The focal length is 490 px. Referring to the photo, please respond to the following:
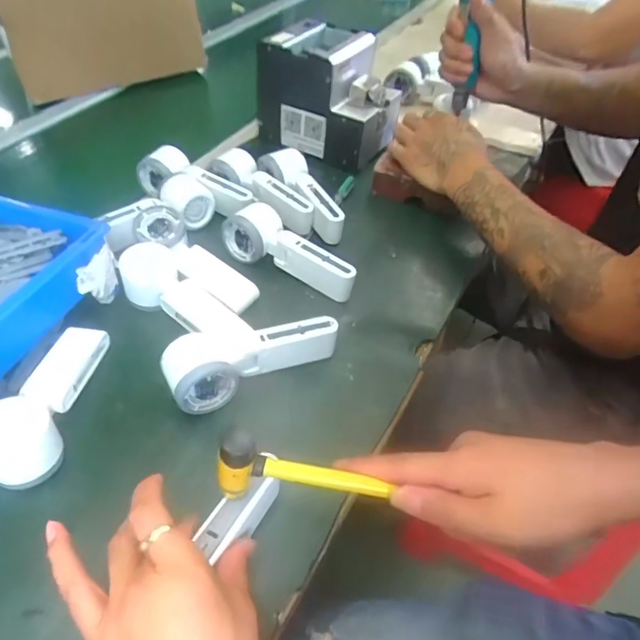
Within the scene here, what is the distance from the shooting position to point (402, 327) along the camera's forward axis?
51.9 centimetres

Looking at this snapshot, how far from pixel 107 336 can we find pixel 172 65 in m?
0.910

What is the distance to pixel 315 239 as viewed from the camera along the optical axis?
643 mm

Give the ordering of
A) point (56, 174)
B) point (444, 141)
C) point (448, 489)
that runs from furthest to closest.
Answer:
point (56, 174) > point (444, 141) > point (448, 489)

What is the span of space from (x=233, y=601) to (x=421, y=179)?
0.554 meters

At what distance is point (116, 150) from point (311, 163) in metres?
0.502

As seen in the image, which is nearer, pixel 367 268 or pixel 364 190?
pixel 367 268

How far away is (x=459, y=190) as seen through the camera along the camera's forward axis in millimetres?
613

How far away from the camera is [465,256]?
653 millimetres

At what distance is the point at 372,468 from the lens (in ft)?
1.103

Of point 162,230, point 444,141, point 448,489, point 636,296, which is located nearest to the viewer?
point 448,489

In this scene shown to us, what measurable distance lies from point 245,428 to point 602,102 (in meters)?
0.690

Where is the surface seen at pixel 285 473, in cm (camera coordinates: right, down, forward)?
(-2.4, 10.5, 32.8)

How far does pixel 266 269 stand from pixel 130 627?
40.2cm

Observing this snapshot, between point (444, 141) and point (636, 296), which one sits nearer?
point (636, 296)

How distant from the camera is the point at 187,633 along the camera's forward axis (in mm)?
236

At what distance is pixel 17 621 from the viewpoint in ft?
1.037

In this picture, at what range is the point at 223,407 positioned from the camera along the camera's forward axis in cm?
44.3

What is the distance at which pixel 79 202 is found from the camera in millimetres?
1063

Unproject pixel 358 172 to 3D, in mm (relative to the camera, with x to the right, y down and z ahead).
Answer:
(55, -221, 758)

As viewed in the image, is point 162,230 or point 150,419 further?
point 162,230

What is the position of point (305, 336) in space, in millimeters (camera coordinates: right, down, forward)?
(-15, 17, 465)

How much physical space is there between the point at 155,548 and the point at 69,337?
0.925ft
